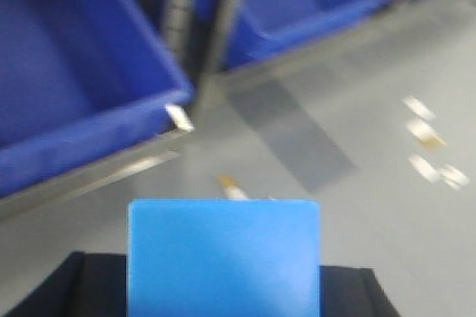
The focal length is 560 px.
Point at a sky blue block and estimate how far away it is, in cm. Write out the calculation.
Position in the image: (225, 280)
Edge pixels: (128, 299), (318, 299)
Span in pixels = 318 - 128 = 190 px
Real span ≈ 3.6 cm
Depth = focal length * real span / span in pixels = 560 * 3.6 / 190 = 10.6 cm
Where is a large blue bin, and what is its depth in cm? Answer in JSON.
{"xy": [53, 75], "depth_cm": 106.1}
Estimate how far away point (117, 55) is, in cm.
108.4
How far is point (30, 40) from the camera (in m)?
1.06
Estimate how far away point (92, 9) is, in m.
1.09
